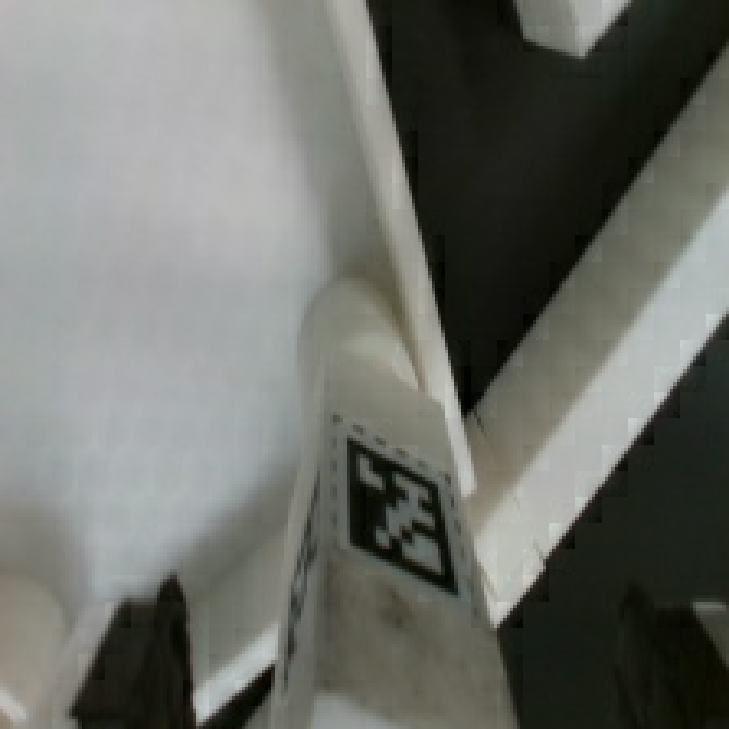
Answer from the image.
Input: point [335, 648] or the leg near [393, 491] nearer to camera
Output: Point [335, 648].
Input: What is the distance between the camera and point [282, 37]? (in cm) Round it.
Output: Approximately 14 centimetres.
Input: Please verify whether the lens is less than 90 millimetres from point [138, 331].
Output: No.
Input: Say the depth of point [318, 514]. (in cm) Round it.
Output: Approximately 9 centimetres.
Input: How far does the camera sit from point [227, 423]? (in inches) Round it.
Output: Approximately 6 inches.
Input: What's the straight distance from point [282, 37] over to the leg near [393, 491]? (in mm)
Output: Approximately 78 millimetres.
